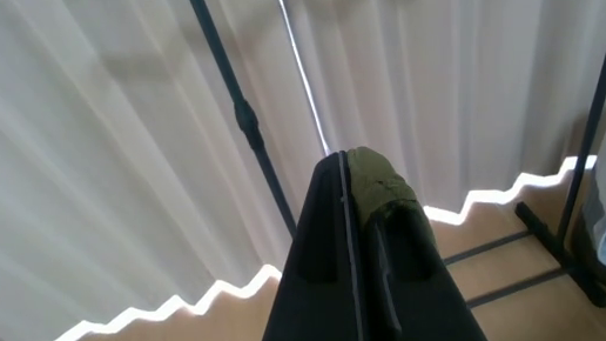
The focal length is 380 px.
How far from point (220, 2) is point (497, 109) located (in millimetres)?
795

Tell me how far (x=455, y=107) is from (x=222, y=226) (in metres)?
0.753

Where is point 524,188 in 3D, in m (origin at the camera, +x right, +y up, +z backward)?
(0.772, -0.063, -1.313)

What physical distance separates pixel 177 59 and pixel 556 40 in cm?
92.5

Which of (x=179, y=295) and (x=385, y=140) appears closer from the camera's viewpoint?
(x=385, y=140)

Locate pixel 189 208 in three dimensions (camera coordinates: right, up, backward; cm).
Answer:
(-32.5, -10.9, -111.1)

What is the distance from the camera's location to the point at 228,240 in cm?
122.7

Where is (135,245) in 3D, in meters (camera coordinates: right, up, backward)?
(-0.499, -0.222, -1.159)

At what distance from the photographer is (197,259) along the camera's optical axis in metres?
1.283

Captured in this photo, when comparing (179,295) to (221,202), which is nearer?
(221,202)

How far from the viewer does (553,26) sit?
0.937m

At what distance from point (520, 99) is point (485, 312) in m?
0.614

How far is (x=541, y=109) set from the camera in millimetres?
1109

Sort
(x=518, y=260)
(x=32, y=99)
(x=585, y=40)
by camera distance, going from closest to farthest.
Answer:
(x=32, y=99) → (x=585, y=40) → (x=518, y=260)

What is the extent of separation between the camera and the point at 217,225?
117.1 cm

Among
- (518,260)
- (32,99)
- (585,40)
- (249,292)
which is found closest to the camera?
(32,99)

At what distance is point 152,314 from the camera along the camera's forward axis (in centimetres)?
138.2

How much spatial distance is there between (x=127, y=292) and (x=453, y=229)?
1.120m

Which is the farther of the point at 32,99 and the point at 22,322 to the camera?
the point at 22,322

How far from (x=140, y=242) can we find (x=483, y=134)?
1.078 meters

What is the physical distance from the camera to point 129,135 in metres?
0.938

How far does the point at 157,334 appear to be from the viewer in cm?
133.1

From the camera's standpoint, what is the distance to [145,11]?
75.8 cm
